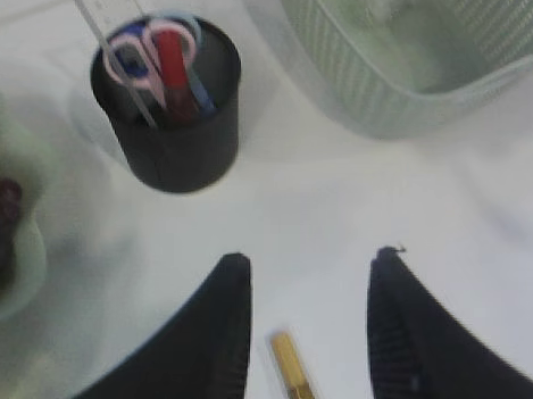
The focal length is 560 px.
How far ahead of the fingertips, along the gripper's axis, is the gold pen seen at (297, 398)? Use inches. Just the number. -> 6.0
